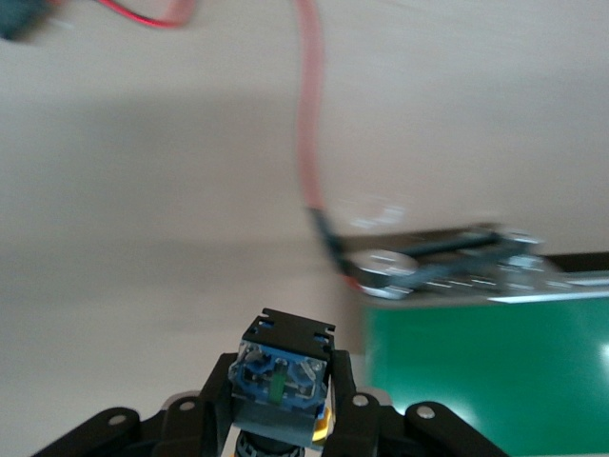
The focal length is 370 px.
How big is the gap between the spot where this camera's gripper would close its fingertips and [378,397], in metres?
0.042

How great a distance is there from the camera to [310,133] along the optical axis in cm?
25.1

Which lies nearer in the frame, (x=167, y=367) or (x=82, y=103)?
(x=82, y=103)

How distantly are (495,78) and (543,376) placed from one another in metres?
0.206

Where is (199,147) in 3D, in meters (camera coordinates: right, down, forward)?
(-0.074, -0.059, 0.252)

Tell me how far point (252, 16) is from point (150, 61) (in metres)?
0.070

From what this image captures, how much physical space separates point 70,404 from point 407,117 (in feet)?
1.273

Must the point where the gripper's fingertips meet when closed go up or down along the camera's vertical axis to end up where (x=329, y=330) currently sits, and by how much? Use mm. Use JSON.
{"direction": "up", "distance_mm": 20}

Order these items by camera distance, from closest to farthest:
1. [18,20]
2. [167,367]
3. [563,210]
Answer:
1. [18,20]
2. [563,210]
3. [167,367]

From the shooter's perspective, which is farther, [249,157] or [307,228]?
[307,228]

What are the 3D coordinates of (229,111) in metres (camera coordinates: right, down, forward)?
(-0.051, -0.080, 0.244)

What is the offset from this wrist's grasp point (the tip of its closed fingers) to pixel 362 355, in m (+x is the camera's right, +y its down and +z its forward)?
(0.059, 0.048, 0.166)

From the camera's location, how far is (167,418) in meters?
0.108

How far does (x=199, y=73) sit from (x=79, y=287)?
0.636 ft

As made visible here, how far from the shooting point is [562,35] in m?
0.231

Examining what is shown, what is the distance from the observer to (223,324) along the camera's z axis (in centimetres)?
31.2

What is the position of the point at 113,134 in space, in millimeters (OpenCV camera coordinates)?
(-131, -66, 247)

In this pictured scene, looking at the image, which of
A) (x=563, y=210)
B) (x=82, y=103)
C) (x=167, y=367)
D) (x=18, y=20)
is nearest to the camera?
(x=18, y=20)

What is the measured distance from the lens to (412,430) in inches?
4.11

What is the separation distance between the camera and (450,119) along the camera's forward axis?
0.820ft

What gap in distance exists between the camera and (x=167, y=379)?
1.100ft

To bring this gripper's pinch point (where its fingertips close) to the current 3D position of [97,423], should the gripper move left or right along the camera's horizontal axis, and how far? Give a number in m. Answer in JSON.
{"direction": "left", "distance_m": 0.050}

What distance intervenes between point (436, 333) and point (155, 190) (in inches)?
8.50

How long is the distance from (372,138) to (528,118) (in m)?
0.108

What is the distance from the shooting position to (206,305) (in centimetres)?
30.4

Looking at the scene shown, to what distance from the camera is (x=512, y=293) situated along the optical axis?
0.230m

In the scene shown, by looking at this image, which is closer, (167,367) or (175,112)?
(175,112)
